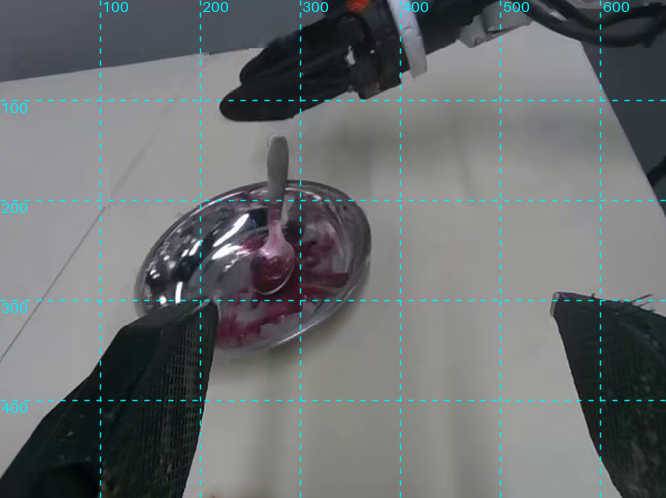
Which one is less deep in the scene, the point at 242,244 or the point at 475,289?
The point at 475,289.
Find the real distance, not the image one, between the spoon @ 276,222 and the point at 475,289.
~5.0 inches.
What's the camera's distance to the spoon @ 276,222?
~12.3 inches.
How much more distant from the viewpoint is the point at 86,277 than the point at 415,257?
~2.2 inches.
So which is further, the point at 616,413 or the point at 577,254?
The point at 577,254.
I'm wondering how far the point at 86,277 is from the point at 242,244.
~4.6 inches.
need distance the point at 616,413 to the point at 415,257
~8.4 inches.
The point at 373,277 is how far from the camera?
~11.1 inches.
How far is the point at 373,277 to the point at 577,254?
~4.4 inches.
